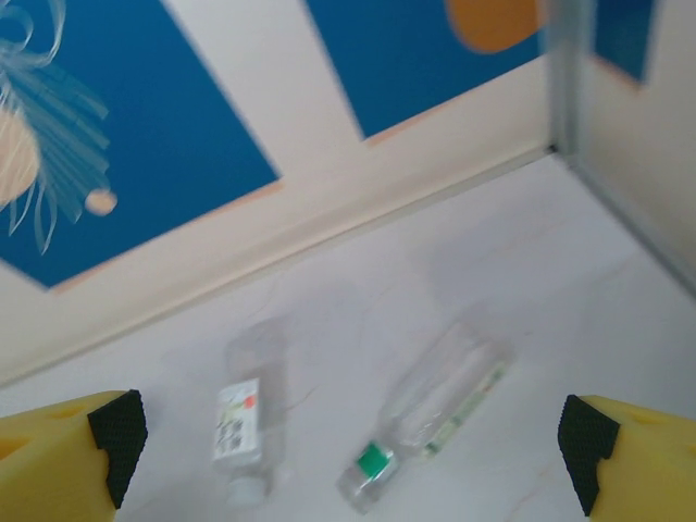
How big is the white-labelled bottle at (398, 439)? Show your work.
Physical size ≈ 22.4 cm
Endpoints: (347, 499), (486, 337)
Size in pixels = √((486 - 347)² + (499 - 337)²) = 213 px
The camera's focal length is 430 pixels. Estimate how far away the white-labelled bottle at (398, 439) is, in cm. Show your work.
Distance = focal length × physical size / size in pixels = 430 × 22.4 / 213 = 45.2 cm
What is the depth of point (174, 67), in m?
0.47
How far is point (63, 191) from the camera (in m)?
0.55
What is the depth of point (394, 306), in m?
0.55
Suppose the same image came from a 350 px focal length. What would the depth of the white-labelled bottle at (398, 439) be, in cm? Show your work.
Distance = focal length × physical size / size in pixels = 350 × 22.4 / 213 = 36.8 cm
